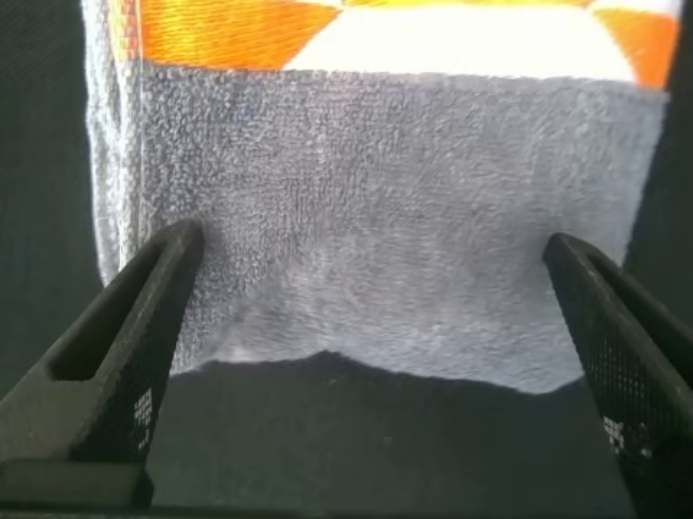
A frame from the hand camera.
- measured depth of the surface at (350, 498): 20.9 centimeters
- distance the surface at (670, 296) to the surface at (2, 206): 26.2 centimeters
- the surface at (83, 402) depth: 7.3 centimeters
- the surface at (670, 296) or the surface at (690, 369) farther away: the surface at (670, 296)
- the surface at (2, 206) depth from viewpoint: 18.2 centimeters
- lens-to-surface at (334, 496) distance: 20.9 centimeters
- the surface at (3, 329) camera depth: 19.6 centimeters
